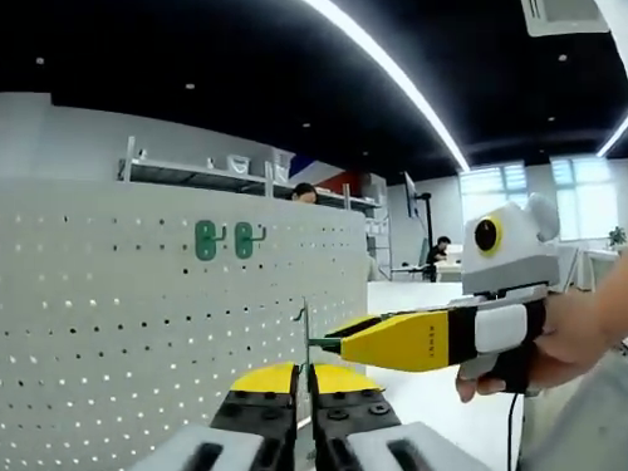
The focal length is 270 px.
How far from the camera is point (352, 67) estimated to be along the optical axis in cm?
231.2

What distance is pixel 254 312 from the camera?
0.319 m

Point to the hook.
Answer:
[307,335]

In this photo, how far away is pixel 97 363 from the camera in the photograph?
0.548 feet

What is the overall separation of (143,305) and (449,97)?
3717 mm

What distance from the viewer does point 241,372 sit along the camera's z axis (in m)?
0.295

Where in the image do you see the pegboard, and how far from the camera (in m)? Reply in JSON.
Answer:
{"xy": [119, 347], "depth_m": 0.189}

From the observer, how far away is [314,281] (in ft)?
1.337

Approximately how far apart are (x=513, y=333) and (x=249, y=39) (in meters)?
2.478

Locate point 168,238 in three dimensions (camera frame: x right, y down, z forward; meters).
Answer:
(-0.147, 0.002, 0.242)

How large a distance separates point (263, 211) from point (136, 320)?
0.205 meters

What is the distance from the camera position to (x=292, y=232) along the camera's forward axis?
0.377 meters

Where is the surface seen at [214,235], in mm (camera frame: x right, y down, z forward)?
(-111, 0, 283)

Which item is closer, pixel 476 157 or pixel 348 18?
pixel 348 18

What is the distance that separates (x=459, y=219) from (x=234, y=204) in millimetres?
5925

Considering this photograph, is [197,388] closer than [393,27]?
Yes

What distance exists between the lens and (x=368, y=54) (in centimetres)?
182.2

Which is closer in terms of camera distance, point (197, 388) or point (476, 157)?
point (197, 388)

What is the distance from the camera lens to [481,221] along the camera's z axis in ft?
0.563
